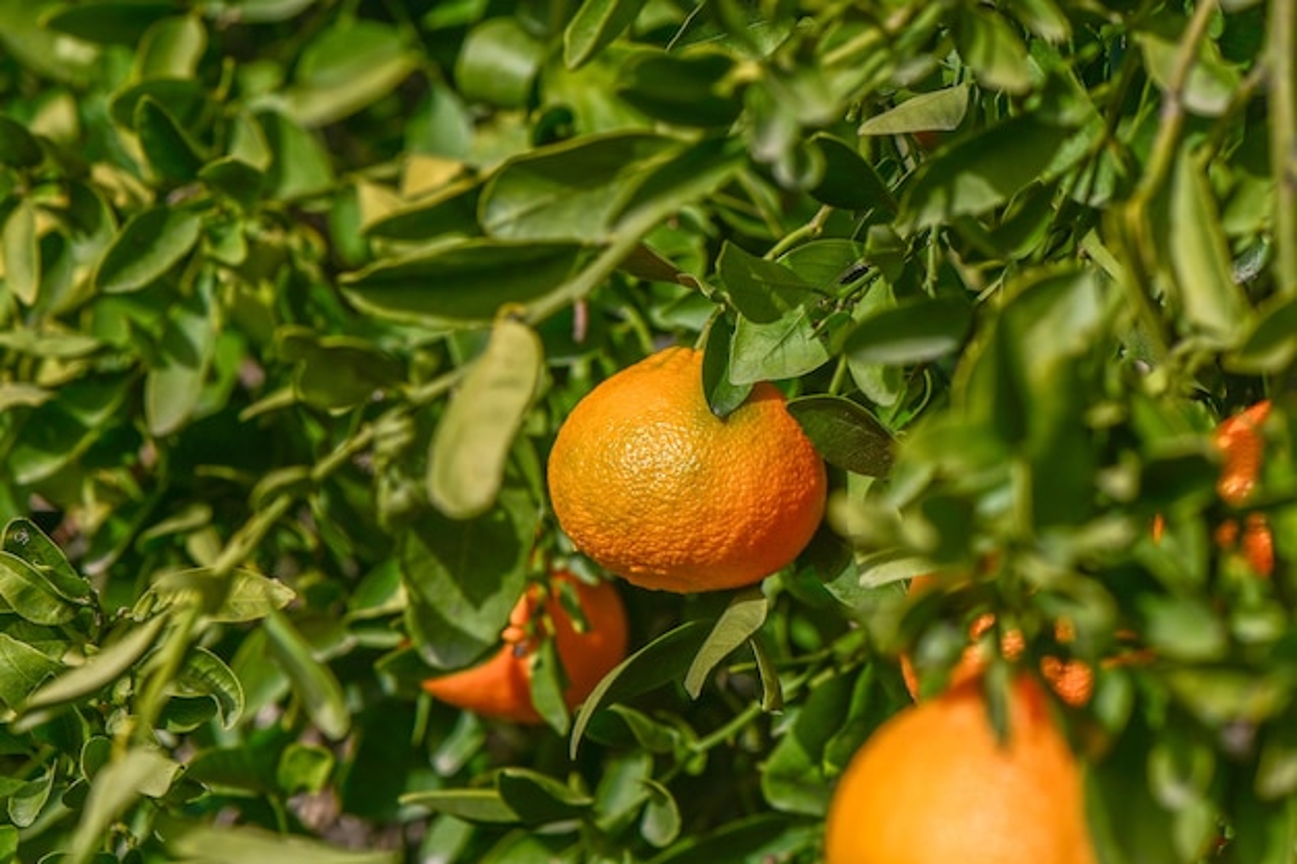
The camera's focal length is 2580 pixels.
| lens-to-sunlit leaf near (483, 421) distance (centimetres) | 56 |
| foreground pick, the glossy leaf near (463, 280) vs pixel (819, 742) | glossy leaf near (463, 280) |
| pixel (1192, 720) ↔ the glossy leaf near (463, 280) distance (centimetres) | 20 |
